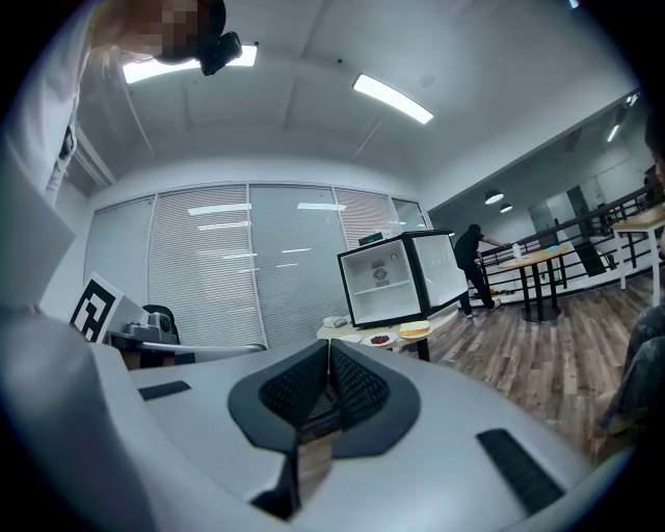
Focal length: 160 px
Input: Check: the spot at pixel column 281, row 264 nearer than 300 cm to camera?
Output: Yep
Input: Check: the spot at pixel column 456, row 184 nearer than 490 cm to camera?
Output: Yep
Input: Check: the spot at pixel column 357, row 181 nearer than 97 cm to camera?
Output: Nope
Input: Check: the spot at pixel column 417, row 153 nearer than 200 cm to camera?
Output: Nope
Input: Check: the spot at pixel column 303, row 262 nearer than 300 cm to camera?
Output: Yep
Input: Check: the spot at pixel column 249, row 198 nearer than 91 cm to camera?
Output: Nope
